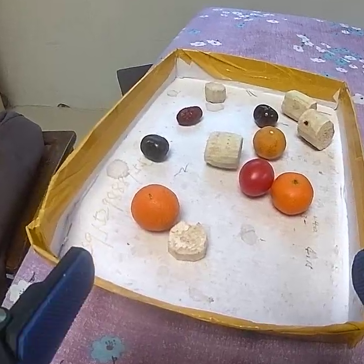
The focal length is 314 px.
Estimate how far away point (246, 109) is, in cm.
36.7
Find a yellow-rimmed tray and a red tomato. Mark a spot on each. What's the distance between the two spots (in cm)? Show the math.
Yellow-rimmed tray: at (357, 158), depth ≈ 26.5 cm
Red tomato: at (255, 176), depth ≈ 24.8 cm
Difference in the image plane ≈ 9.7 cm
Depth difference = 26.5 - 24.8 = 1.7 cm
Straight-line distance = √(difference in the image plane² + depth difference²) = √(9.7² + 1.7²) = 9.8 cm
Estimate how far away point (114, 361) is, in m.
0.15
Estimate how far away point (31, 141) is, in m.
0.67
